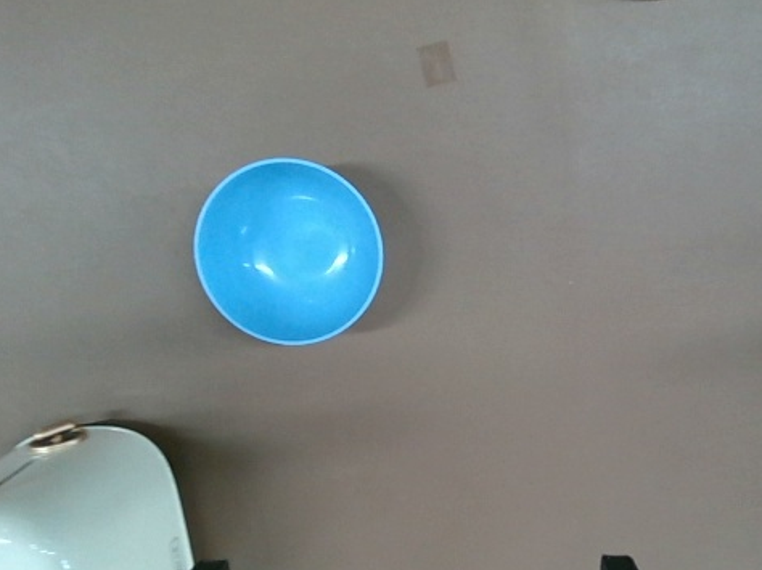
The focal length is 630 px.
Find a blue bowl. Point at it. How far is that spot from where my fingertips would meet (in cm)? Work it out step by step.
Where the fingertips would meet: at (419, 569), depth ≈ 16.4 cm
Blue bowl: at (286, 246), depth ≈ 48.9 cm
Ahead = object depth - fingertip depth = 48.9 - 16.4 = 32.5 cm
Right of the fingertips ≈ -12.4 cm
Down from the fingertips ≈ -13.2 cm
Total distance = sqrt(ahead^2 + right^2 + down^2) = sqrt(32.5^2 + (-12.4)^2 + (-13.2)^2) = 37.2 cm
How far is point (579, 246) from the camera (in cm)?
51.1
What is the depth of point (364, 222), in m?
0.458
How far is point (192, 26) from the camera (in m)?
0.460
